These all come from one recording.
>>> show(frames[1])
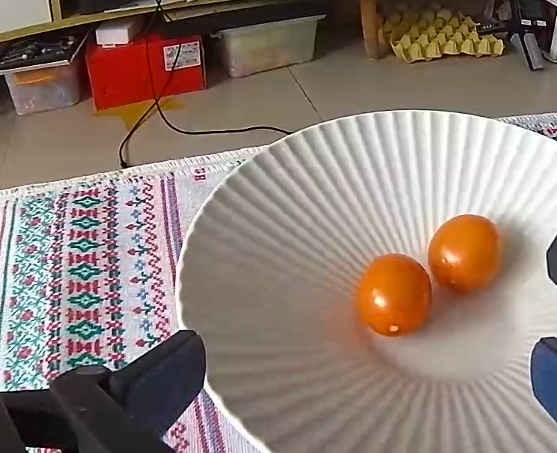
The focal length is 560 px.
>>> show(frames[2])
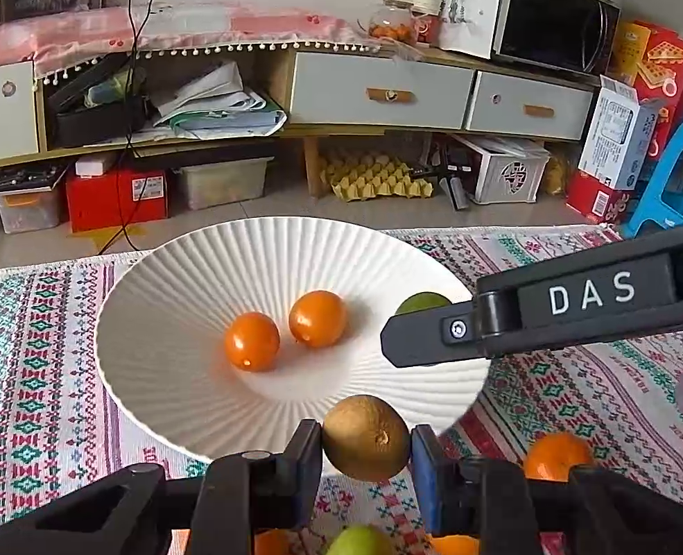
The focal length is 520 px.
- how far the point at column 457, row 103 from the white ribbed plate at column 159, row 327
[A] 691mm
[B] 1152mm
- B
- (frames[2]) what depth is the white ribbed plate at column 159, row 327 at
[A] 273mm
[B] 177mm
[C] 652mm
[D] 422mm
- A
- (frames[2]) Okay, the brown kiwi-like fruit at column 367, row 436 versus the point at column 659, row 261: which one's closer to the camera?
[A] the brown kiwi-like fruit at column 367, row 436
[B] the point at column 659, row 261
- B
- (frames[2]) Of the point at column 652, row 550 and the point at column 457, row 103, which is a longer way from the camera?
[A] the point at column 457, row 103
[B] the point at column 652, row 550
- A
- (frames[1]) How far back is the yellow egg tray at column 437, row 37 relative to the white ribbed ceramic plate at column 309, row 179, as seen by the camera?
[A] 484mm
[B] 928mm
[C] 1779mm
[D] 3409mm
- B
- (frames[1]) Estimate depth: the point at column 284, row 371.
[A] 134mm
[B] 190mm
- B
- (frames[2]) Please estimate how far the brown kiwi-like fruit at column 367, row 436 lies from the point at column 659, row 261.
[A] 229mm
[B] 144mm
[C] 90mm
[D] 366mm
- C
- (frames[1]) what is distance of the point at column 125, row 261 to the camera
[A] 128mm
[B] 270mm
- B
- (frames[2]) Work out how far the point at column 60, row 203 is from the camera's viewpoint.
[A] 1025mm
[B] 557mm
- A
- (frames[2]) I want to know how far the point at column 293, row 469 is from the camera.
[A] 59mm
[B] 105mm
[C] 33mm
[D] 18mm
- B
